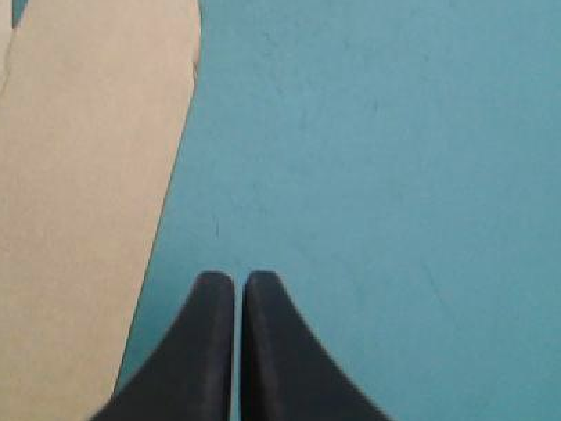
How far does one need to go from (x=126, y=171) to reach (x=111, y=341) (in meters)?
0.09

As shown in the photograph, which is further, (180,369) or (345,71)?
(345,71)

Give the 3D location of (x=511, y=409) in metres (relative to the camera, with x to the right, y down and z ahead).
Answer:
(0.117, 0.100, 0.373)

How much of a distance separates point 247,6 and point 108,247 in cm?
15.3

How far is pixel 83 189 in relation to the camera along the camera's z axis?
346mm

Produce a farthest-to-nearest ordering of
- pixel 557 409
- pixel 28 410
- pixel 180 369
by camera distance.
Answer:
pixel 557 409
pixel 28 410
pixel 180 369

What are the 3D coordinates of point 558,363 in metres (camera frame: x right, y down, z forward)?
(0.144, 0.078, 0.382)

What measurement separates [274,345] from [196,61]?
29.3 centimetres

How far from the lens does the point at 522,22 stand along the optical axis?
1.328 ft

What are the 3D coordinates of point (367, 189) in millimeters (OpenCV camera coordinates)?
(47, -12, 375)

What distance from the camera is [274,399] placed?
8.2 cm

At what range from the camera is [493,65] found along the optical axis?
0.40 metres

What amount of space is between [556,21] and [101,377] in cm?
32.2

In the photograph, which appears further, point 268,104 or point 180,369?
point 268,104

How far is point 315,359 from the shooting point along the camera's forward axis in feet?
0.30

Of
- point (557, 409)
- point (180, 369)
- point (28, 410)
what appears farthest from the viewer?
point (557, 409)

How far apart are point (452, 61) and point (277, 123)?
10.9cm

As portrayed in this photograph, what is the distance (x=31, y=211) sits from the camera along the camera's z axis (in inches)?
13.36

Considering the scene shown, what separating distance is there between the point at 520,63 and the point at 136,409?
374mm

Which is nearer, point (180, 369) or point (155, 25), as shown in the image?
point (180, 369)

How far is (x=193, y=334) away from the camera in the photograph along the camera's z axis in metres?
0.10

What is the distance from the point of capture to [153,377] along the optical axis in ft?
0.28

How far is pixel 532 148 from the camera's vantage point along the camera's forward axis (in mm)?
396
